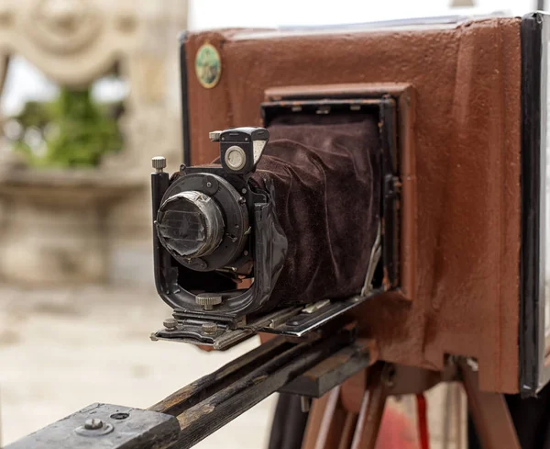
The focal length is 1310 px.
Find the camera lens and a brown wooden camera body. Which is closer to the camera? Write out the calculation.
Camera lens: pixel (190, 224), depth ≈ 84.6 cm
Brown wooden camera body: pixel (433, 170), depth ≈ 103.8 cm
Compare the depths: 84.6 < 103.8
Closer to the camera: camera lens
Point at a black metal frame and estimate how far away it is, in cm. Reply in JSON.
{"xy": [386, 160], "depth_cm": 102.6}
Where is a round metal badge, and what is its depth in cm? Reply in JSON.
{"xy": [208, 66], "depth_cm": 113.1}
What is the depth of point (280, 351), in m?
0.980
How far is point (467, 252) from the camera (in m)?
1.037
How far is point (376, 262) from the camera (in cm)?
102.3
